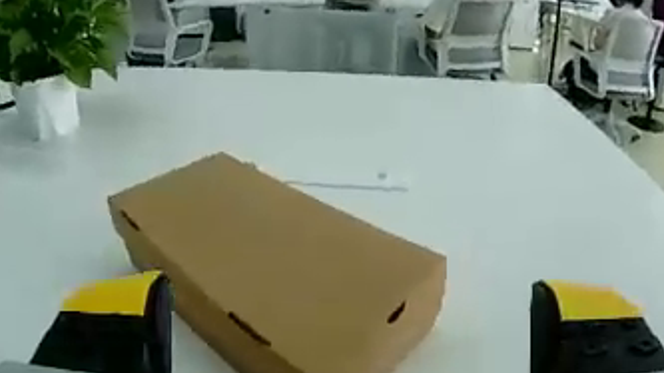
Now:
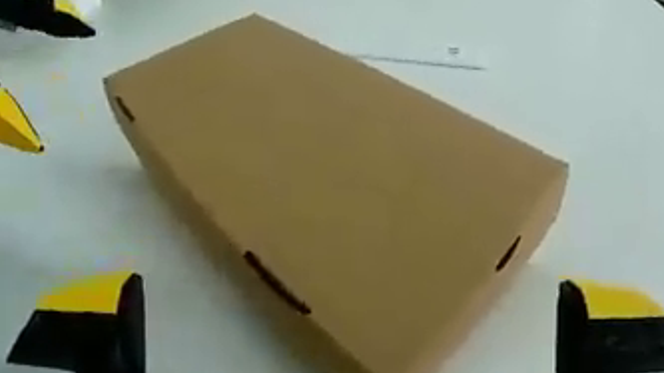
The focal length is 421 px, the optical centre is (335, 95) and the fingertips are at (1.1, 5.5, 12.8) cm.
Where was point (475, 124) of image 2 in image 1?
[380, 233]
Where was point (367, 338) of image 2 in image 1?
[303, 359]
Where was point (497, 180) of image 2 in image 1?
[392, 267]
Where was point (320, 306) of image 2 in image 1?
[274, 341]
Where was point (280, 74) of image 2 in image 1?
[244, 201]
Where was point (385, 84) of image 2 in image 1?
[319, 208]
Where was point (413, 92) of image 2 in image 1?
[339, 213]
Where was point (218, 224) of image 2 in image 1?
[208, 296]
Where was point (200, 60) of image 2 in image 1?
[184, 187]
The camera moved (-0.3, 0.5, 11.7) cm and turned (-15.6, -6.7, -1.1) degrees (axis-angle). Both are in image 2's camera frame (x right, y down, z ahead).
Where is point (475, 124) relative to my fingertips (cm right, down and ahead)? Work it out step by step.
Same point in image 1: (380, 233)
Lens distortion: too large to triangulate
Depth: about 23.9 cm
Right of the camera: about 8.3 cm
Down from the camera: about 1.7 cm
Offset = (right, down, depth) - fingertips = (8.3, 1.7, 23.9) - (1.1, 5.5, 12.8) = (7.2, -3.8, 11.1) cm
Between the fingers? no
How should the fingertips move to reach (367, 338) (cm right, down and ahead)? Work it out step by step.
Same point in image 1: (303, 359)
Lens distortion: too large to triangulate
Depth: about 13.6 cm
Right of the camera: about 1.2 cm
Down from the camera: about 8.9 cm
Offset = (right, down, depth) - fingertips = (1.2, 8.9, 13.6) - (1.1, 5.5, 12.8) = (0.1, 3.4, 0.8) cm
Between the fingers? no
